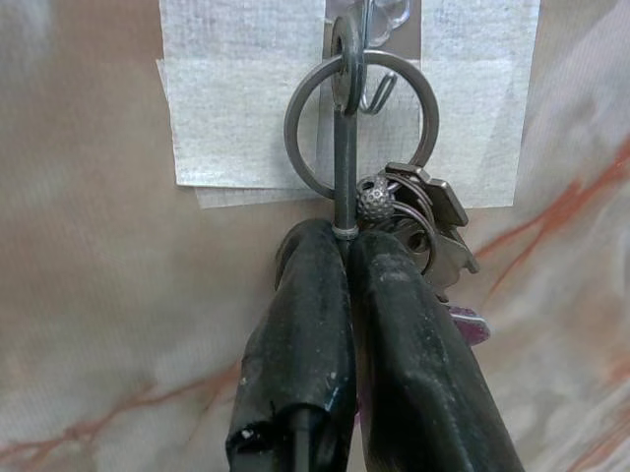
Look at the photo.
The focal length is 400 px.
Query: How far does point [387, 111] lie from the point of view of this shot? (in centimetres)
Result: Point [387, 111] sits about 10.1 centimetres away.
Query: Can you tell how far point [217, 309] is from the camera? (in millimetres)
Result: Approximately 115 millimetres.
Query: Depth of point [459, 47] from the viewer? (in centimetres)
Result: 10.1 centimetres, roughly.
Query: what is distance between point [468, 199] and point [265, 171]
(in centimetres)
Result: Around 6.4 centimetres.
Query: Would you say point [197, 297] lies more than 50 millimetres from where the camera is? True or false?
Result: true
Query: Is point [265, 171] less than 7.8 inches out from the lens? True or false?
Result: true
